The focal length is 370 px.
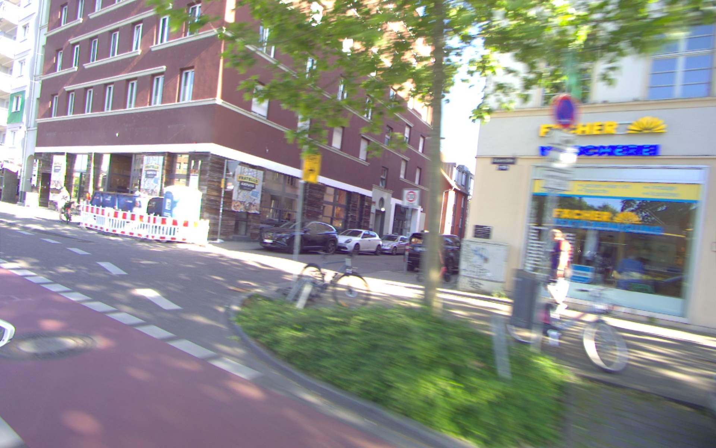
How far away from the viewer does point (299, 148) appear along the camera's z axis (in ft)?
21.0

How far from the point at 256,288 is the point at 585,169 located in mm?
8563

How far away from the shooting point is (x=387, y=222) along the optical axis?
106ft

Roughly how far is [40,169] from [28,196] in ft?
7.09

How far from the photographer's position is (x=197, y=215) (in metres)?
16.0

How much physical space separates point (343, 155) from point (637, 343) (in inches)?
832

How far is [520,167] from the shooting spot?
396 inches

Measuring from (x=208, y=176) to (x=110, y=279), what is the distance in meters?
10.3

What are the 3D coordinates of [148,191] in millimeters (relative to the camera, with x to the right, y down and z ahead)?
(-10998, -2127, 19209)

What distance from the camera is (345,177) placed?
2616cm

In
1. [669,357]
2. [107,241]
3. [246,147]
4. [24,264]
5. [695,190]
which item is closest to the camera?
[669,357]

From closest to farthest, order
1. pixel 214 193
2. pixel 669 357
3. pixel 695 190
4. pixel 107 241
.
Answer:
pixel 669 357 → pixel 695 190 → pixel 107 241 → pixel 214 193

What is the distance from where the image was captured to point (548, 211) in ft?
67.4

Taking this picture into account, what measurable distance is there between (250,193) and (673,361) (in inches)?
684

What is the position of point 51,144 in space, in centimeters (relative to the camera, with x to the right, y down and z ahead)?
(-2196, -615, 2620)

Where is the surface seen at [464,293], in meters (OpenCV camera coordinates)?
(2.91, 1.59, 10.27)

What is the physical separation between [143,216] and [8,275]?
10.4 meters

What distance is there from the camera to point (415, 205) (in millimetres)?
13422

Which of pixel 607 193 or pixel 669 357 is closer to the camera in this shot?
pixel 669 357

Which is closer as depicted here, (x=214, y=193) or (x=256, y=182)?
(x=214, y=193)

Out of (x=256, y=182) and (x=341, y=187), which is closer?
(x=256, y=182)

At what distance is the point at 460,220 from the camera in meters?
50.4

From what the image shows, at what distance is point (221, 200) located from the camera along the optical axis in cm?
1738
